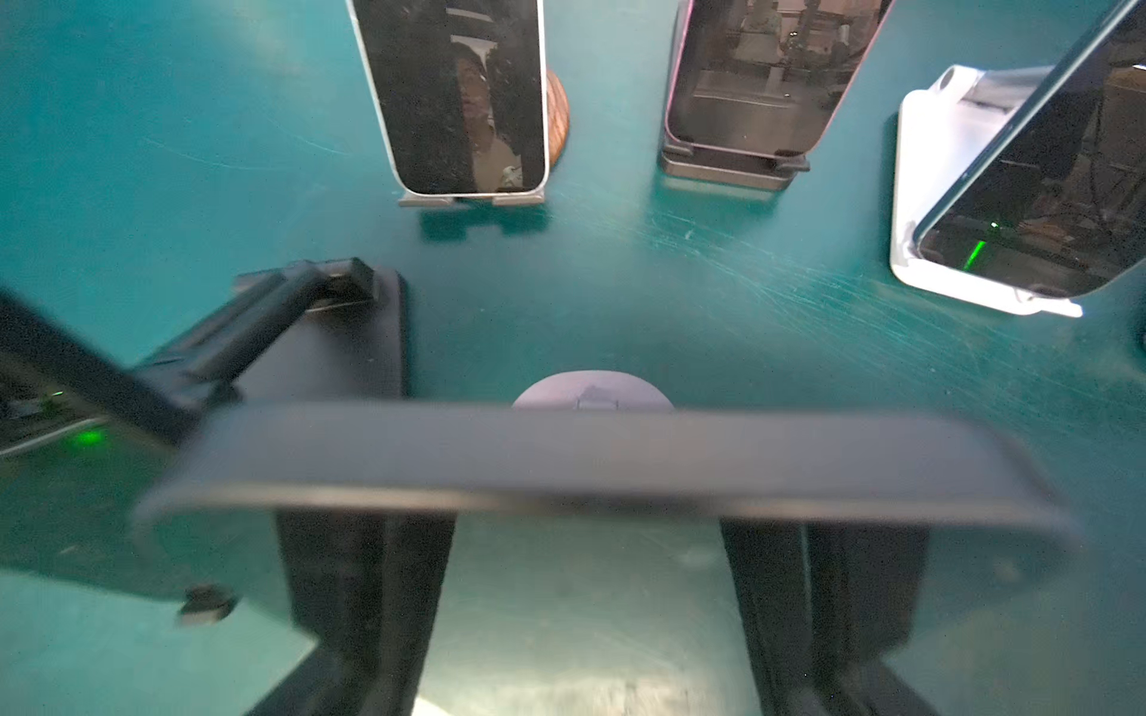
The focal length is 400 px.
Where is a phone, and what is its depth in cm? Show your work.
Location: (451, 55)
Edges: (374, 99), (545, 95)
Size in pixels = sqrt((545 - 374)^2 + (99 - 95)^2) = 171 px
True size ≈ 7.2 cm
Depth = focal length * true size / size in pixels = 400 * 7.2 / 171 = 16.8 cm
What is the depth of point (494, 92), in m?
0.171
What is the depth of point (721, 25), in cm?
16.0
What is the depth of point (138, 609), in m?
0.153
